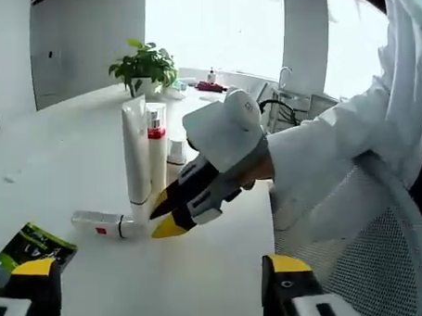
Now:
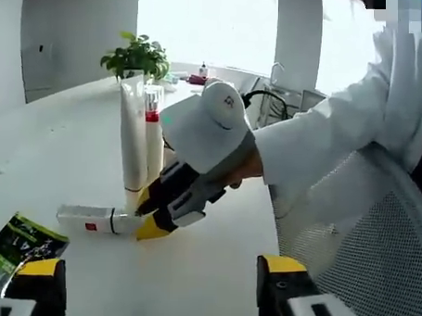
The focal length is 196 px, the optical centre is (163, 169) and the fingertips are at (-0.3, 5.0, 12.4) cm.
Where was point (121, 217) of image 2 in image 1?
[129, 223]
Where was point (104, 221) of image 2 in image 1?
[113, 227]
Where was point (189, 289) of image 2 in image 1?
[194, 291]
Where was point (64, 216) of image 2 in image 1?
[78, 220]
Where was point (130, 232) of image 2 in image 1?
[138, 235]
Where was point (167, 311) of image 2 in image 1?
[171, 311]
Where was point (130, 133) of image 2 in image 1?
[133, 150]
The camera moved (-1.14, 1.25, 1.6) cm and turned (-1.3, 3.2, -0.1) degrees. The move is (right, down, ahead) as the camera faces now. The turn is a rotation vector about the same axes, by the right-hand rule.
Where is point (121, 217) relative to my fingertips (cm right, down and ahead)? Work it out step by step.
In image 1: (129, 223)
Lens distortion: small
With the camera's turn undone = (129, 223) rotated by (1.3, -3.2, 0.1) degrees = (118, 219)
Parallax in x = 118 - 121 = -3 px, too small to triangulate
Depth by eye ~ 24.4 cm
Right of the camera ~ -5.3 cm
Down from the camera ~ 6.2 cm
From the fingertips = (right, down, depth) - fingertips = (-5.3, 6.2, 24.4) - (-0.3, 5.0, 12.4) = (-5.0, 1.2, 12.0) cm
Between the fingers? no
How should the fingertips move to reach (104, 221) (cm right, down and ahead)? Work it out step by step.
In image 1: (113, 227)
Lens distortion: small
With the camera's turn undone = (113, 227) rotated by (1.3, -3.2, 0.1) degrees = (101, 223)
Parallax in x = 101 - 104 = -3 px, too small to triangulate
Depth by eye ~ 24.1 cm
Right of the camera ~ -7.6 cm
Down from the camera ~ 6.8 cm
From the fingertips = (right, down, depth) - fingertips = (-7.6, 6.8, 24.1) - (-0.3, 5.0, 12.4) = (-7.3, 1.8, 11.7) cm
Between the fingers? no
